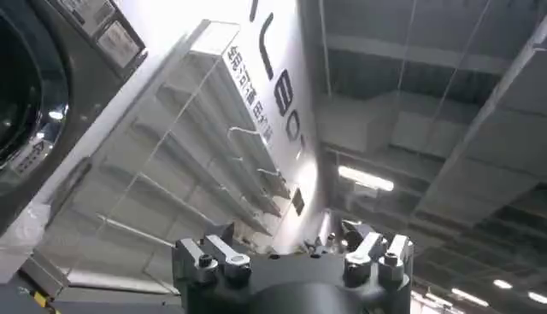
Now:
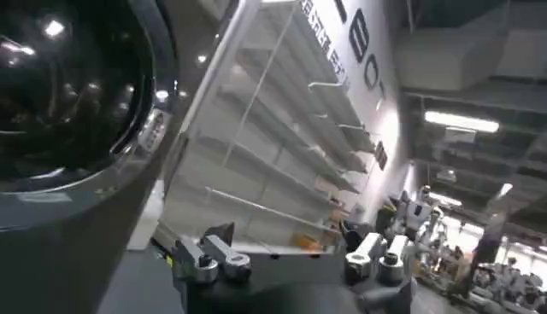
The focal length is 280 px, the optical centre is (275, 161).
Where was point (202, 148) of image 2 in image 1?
[104, 176]
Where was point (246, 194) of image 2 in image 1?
[150, 229]
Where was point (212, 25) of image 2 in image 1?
[113, 69]
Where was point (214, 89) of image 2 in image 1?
[129, 120]
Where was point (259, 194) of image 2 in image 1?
[165, 230]
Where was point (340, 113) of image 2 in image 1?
[258, 158]
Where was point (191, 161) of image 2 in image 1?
[90, 189]
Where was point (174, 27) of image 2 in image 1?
[71, 68]
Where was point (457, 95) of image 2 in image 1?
[364, 156]
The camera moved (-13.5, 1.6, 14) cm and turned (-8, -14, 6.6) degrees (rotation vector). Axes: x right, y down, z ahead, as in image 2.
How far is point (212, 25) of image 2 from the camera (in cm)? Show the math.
Match in image 1: (113, 69)
Lens distortion: small
Corrected for the turn = (113, 69) rotated by (8, 14, -6.6) degrees = (178, 51)
Parallax in x = 178 - 212 = -34 px
Pixels from centre = 178 - 275 = -97 px
Depth = (focal length · move right - pixels from centre · move ahead) / parallax = (280 · (-13.5) - (-97) · 14) / (-34) = (-3780 - (-1358)) / (-34) = -2422 / (-34) = 71.2 cm
